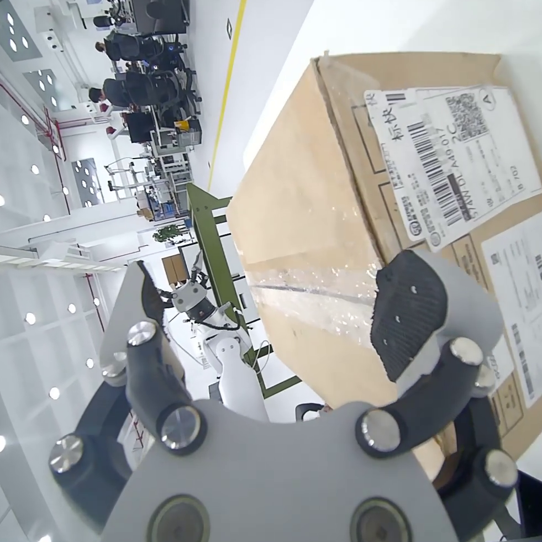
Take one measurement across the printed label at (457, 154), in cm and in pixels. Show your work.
Real size ≈ 7.8 cm
Edge pixels: (436, 88), (479, 224)
Size in pixels = √((479 − 436)² + (224 − 88)²) = 143 px
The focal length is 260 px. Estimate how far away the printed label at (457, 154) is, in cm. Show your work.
Distance = focal length × real size / size in pixels = 260 × 7.8 / 143 = 14.2 cm
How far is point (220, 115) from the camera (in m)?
3.218
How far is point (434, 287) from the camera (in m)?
0.080
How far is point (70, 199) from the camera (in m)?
5.887
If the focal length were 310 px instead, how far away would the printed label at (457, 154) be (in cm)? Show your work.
Distance = focal length × real size / size in pixels = 310 × 7.8 / 143 = 16.9 cm
